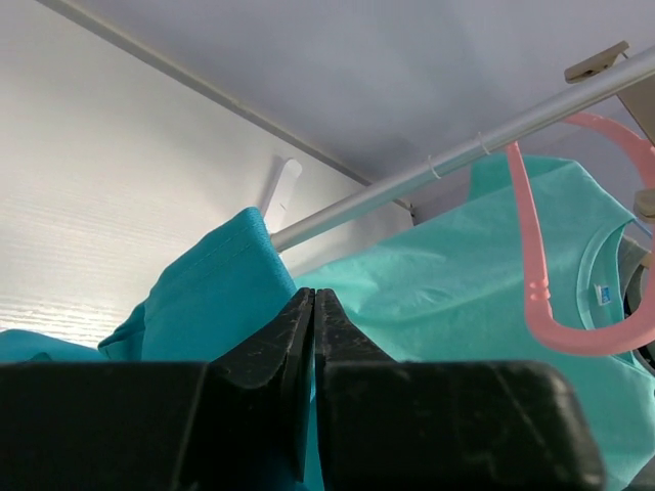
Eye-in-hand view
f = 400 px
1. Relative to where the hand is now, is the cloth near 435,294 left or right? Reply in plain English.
Right, judging by the image.
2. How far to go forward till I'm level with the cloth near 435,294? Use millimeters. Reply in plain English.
224 millimeters forward.
